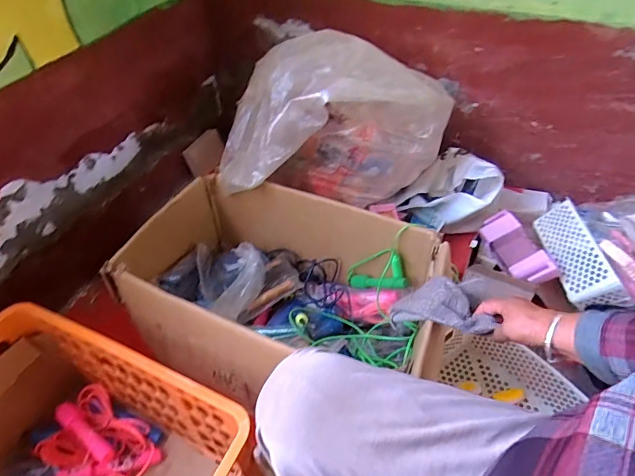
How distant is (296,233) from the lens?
3.127 feet

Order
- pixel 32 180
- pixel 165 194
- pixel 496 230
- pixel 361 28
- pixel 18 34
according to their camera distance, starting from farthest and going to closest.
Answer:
pixel 165 194 > pixel 361 28 > pixel 496 230 > pixel 32 180 > pixel 18 34

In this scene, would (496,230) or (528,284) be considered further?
(496,230)

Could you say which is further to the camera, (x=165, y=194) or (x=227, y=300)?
(x=165, y=194)

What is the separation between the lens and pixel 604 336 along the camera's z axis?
45.4 centimetres

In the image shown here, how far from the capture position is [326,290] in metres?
0.918

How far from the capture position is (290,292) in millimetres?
911

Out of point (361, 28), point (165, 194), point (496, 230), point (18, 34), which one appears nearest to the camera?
point (18, 34)

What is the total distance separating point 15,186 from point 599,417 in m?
1.027

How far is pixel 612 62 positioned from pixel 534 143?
261mm

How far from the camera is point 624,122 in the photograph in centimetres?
104.0

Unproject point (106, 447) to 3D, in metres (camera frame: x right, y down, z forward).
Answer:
(-0.362, 0.359, 0.719)

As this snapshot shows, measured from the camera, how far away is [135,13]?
108.5 centimetres

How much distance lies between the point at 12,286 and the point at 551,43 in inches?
52.87

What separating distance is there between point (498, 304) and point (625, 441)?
391 mm

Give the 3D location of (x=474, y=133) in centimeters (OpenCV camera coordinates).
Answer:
(44.7, -29.9, 119.7)

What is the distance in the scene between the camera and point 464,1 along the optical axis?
1.034 meters

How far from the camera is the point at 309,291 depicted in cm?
93.8

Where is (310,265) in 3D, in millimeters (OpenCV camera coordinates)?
(-15, 61, 954)

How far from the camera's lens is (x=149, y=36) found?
117.7 cm

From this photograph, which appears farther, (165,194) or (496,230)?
(165,194)

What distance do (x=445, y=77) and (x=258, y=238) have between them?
0.652 meters

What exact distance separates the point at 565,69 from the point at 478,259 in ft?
1.613
